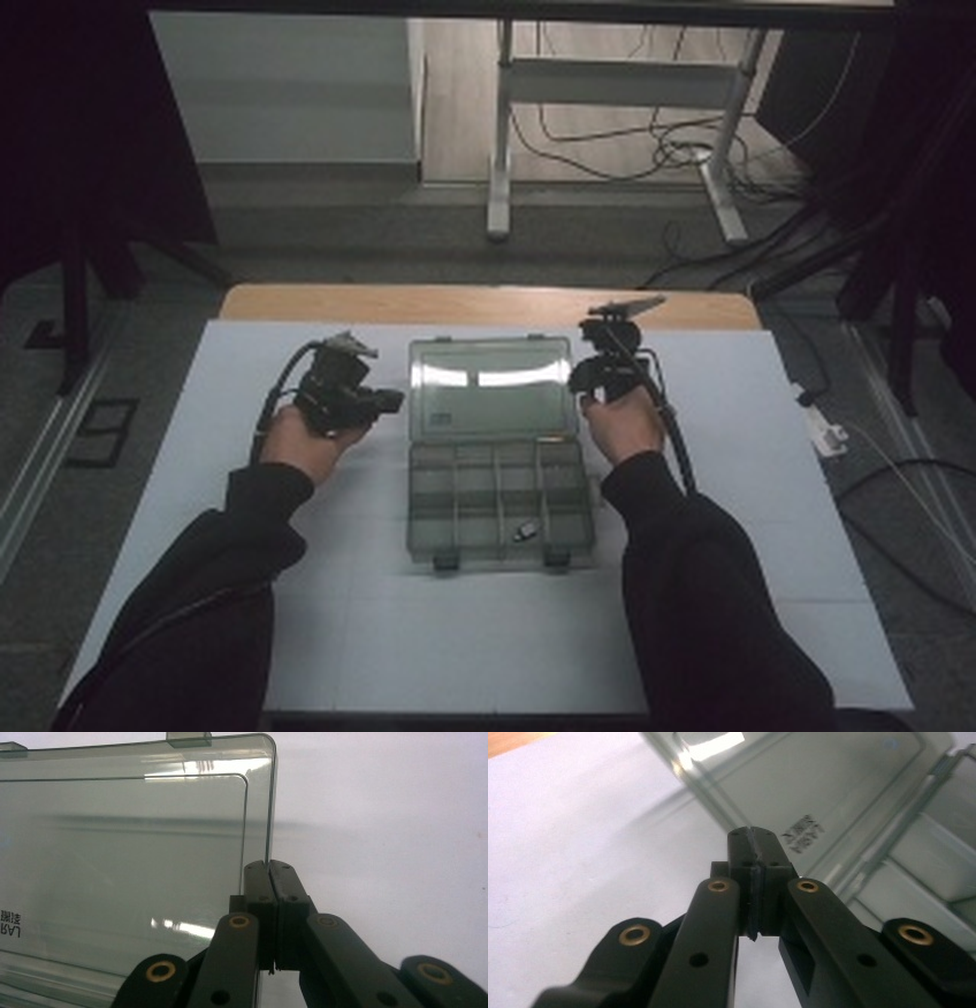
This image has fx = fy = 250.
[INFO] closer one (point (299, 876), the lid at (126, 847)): Point (299, 876).
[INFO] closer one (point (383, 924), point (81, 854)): Point (383, 924).
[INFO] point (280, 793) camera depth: 17.4 centimeters.
